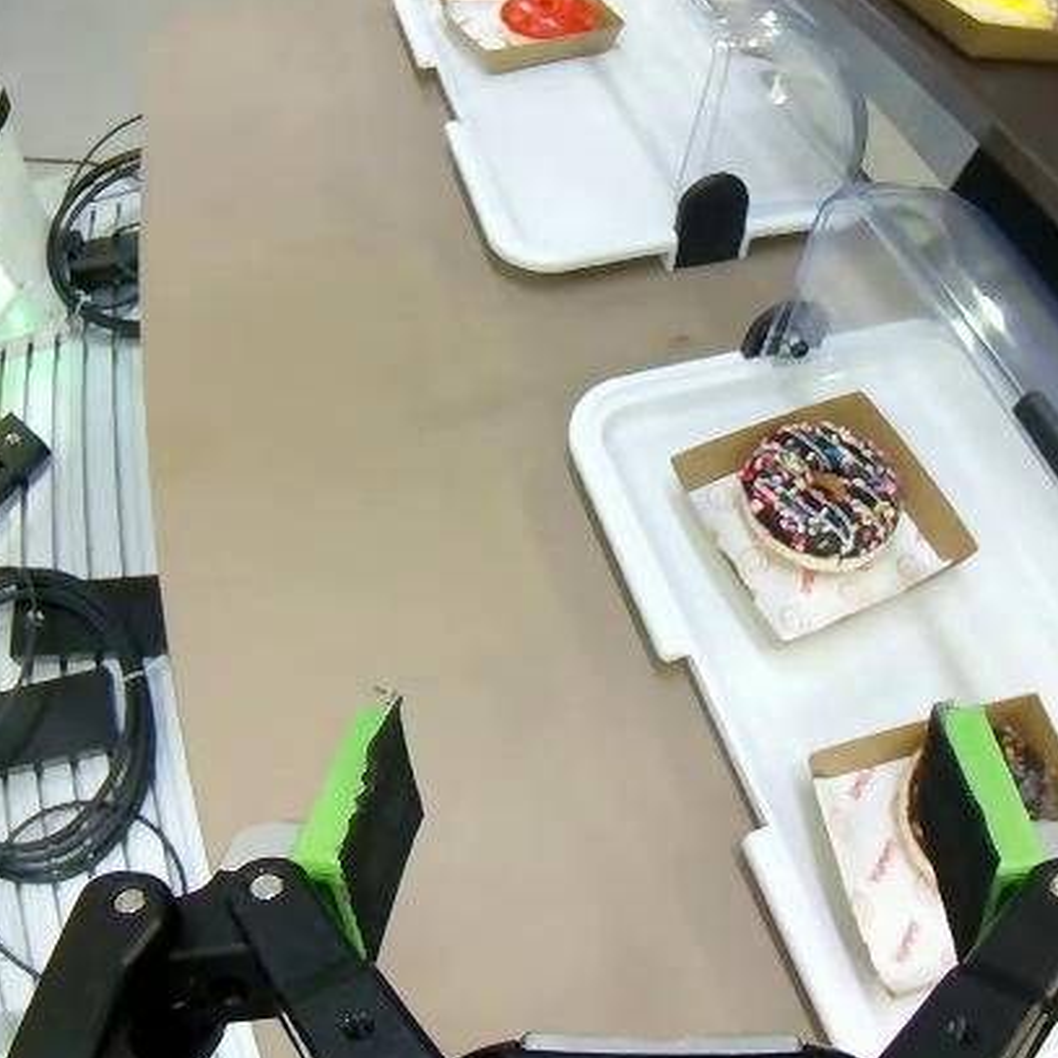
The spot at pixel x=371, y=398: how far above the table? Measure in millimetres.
0 mm
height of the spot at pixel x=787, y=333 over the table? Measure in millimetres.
59 mm
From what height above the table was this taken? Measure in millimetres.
470 mm
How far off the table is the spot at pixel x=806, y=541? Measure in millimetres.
36 mm
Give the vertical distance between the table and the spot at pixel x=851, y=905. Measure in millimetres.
17 mm
